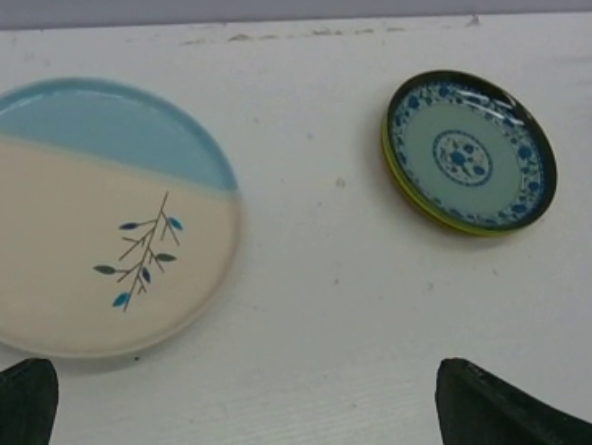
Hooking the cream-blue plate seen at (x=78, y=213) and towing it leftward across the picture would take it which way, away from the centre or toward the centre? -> away from the centre
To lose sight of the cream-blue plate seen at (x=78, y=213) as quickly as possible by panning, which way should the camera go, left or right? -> right
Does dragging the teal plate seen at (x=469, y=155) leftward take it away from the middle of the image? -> no
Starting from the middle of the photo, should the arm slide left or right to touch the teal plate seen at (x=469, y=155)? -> right
